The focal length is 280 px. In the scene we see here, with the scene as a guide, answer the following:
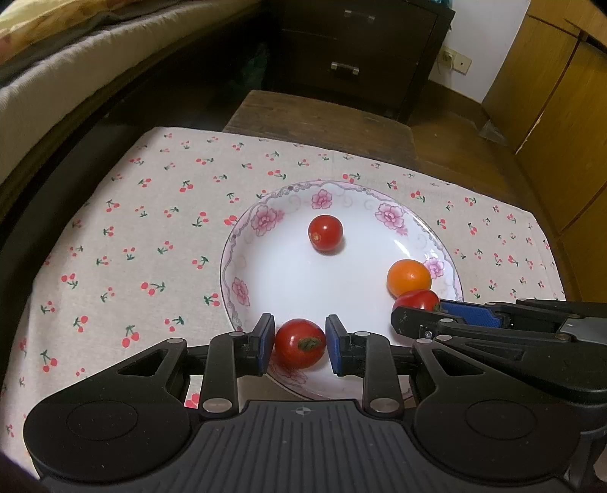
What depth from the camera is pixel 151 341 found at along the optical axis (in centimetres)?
17.2

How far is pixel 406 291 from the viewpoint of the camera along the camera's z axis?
19.8 cm

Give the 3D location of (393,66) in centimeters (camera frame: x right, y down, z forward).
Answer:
(29.8, -61.8, 73.8)

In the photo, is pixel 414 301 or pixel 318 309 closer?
pixel 414 301

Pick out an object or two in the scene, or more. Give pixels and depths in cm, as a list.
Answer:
- cherry-print cloth (114, 228): 21.2 cm
- red tomato (300, 343): 14.2 cm
- flowered plate (243, 243): 20.1 cm

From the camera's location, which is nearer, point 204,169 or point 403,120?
point 204,169

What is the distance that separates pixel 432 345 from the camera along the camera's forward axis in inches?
3.56

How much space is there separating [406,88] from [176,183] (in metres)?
0.876

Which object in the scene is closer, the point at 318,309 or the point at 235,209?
the point at 318,309

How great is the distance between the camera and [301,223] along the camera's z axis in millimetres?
238

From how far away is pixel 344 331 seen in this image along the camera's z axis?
121 millimetres

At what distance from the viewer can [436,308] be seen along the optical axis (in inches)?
6.61

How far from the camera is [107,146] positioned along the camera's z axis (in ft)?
0.791

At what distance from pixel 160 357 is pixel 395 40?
0.969m

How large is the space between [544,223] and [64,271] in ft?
3.638

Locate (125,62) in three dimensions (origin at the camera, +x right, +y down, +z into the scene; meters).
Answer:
(-0.203, -0.222, 0.219)

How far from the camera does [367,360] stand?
0.086 metres

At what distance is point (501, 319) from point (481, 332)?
0.053 metres
